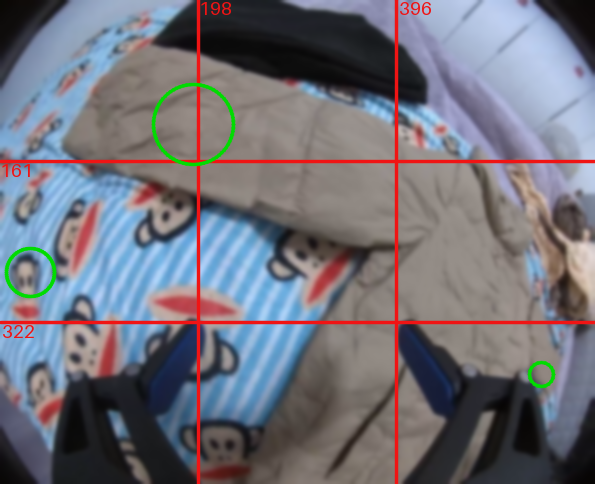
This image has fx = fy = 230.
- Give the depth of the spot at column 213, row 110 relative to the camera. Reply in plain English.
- The spot at column 213, row 110 lies at roughly 0.173 m from the camera.
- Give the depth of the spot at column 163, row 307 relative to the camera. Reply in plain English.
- The distance from the camera to the spot at column 163, row 307 is 0.147 m.
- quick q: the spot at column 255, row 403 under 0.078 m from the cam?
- No.
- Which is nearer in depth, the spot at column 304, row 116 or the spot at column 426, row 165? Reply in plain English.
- Of the spot at column 304, row 116 and the spot at column 426, row 165, the camera is closer to the spot at column 304, row 116.
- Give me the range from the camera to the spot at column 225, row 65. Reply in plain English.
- From where the picture was taken, the spot at column 225, row 65 is about 0.172 m away.
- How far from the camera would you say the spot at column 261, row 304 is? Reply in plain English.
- The range from the camera to the spot at column 261, row 304 is 0.170 m.
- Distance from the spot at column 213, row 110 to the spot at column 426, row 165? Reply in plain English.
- From the spot at column 426, row 165 to the spot at column 213, row 110 it is 0.238 m.
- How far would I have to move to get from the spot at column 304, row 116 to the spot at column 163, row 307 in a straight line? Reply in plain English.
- Between the spot at column 304, row 116 and the spot at column 163, row 307, the distance is 0.210 m.
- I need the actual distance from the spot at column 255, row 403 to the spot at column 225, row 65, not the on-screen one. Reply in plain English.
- The distance of the spot at column 255, row 403 from the spot at column 225, row 65 is about 0.322 m.
